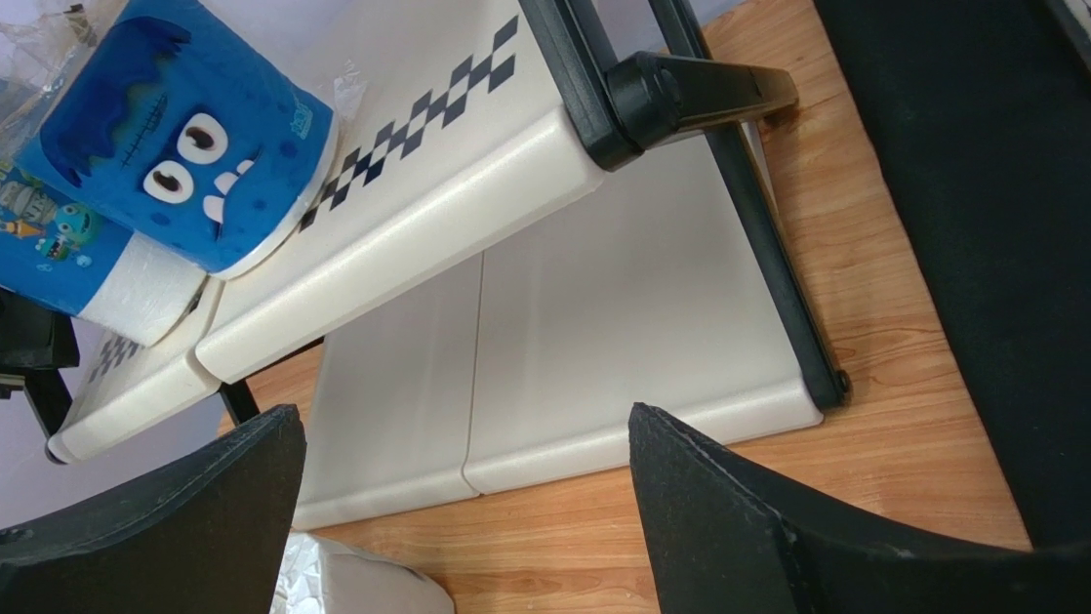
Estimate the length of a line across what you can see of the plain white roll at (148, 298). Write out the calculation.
Real size ≈ 4.3 cm
Edges: (110, 272), (179, 319)
Size in the image = √((179 − 110)² + (319 − 272)²) = 83 px
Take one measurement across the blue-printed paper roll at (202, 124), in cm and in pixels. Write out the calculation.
Real size ≈ 9.6 cm
Edges: (133, 227), (253, 49)
Size in the image = √((253 − 133)² + (227 − 49)²) = 215 px
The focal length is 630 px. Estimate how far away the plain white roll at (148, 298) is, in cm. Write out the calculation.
Distance from the camera = focal length × real size ÷ size in the image = 630 × 4.3 ÷ 83 = 32.6 cm
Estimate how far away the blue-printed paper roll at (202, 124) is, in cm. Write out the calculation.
Distance from the camera = focal length × real size ÷ size in the image = 630 × 9.6 ÷ 215 = 28.1 cm
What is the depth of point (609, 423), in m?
0.377
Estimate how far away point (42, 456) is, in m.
0.740
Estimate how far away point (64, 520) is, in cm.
8.3
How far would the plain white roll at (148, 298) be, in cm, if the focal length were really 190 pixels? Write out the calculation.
Distance from the camera = focal length × real size ÷ size in the image = 190 × 4.3 ÷ 83 = 9.8 cm
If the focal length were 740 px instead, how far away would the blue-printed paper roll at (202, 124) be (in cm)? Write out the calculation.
Distance from the camera = focal length × real size ÷ size in the image = 740 × 9.6 ÷ 215 = 33.0 cm
